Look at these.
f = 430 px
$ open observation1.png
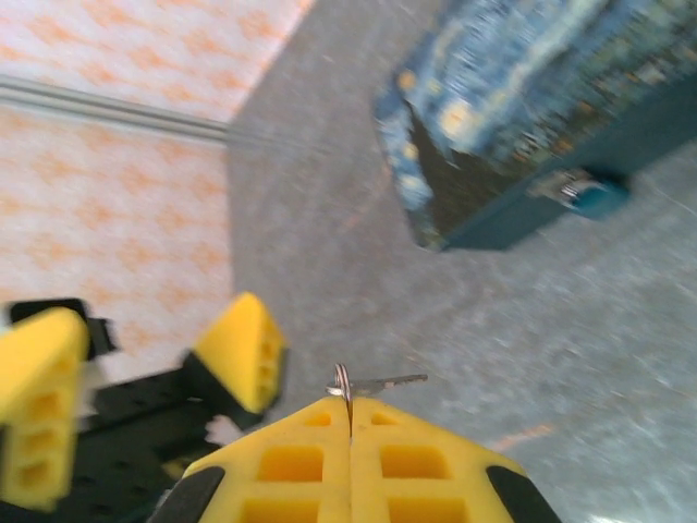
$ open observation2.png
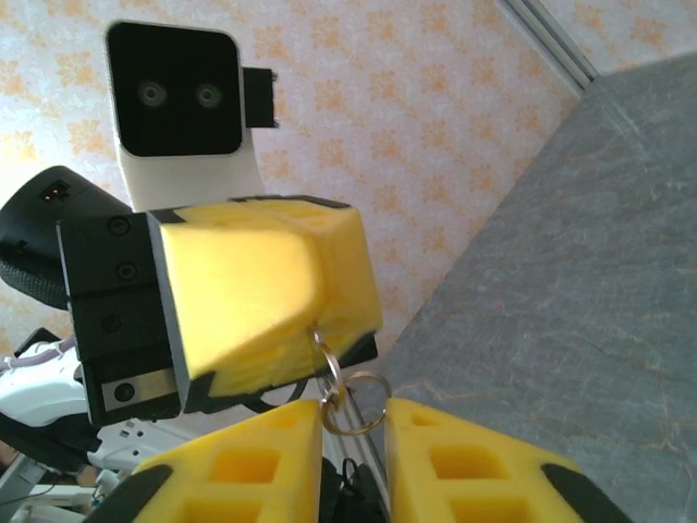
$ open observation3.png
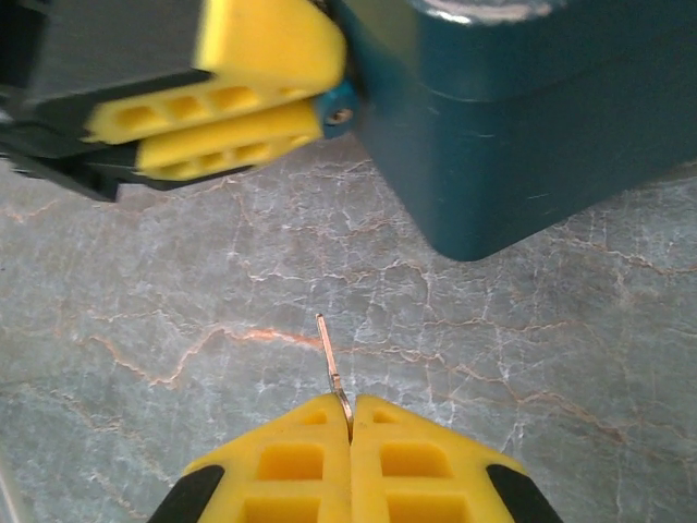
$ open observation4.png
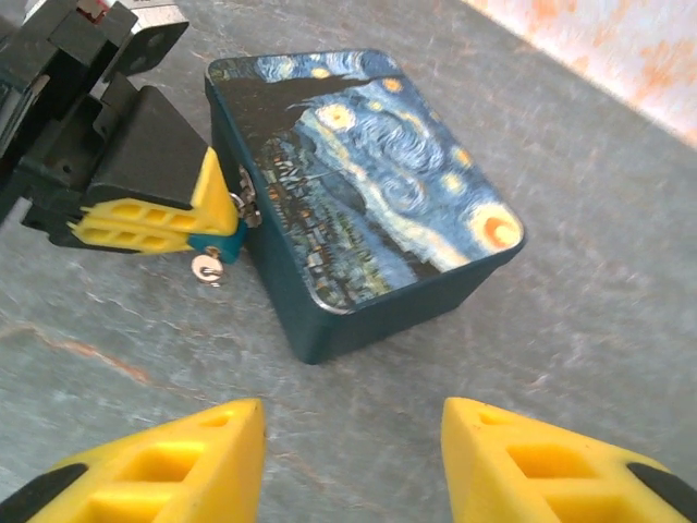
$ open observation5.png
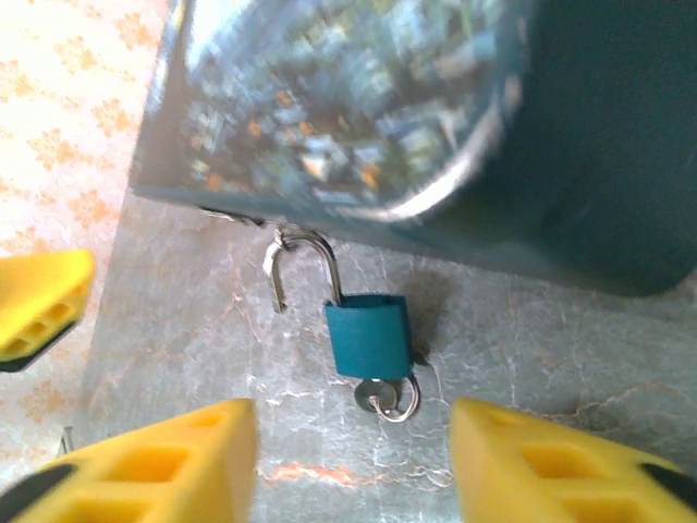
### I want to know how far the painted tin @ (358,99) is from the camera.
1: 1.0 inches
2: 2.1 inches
2

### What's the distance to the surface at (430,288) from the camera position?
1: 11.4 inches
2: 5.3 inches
2

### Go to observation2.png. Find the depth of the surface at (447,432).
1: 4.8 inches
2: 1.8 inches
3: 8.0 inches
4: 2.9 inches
4

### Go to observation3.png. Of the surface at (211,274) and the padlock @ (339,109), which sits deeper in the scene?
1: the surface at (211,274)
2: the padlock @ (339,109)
1

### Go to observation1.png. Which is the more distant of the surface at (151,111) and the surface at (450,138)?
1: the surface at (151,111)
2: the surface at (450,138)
1

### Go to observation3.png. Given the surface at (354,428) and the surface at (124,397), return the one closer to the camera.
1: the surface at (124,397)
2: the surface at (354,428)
2

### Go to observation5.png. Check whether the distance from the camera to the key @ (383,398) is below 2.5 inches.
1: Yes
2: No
2

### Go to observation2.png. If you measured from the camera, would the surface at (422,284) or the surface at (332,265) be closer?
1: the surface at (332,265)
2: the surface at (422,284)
1

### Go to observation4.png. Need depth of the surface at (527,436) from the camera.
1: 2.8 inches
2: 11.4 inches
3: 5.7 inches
1

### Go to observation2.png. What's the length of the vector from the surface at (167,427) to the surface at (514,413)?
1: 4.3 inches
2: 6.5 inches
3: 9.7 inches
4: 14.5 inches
4

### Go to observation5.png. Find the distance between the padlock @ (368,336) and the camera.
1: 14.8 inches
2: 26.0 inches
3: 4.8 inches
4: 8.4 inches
3

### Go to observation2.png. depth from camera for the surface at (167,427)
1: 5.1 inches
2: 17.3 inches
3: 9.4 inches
2

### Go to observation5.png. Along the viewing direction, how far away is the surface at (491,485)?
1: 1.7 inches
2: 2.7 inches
2

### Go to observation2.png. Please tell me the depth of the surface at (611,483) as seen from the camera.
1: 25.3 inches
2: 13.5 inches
2

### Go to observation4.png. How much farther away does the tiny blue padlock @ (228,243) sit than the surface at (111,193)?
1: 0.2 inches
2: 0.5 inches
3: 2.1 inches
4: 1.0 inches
3

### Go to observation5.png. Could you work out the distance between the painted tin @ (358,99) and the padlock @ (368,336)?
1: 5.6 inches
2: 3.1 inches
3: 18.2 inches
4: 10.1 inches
2

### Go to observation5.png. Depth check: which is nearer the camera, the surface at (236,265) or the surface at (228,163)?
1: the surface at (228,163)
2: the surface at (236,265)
1

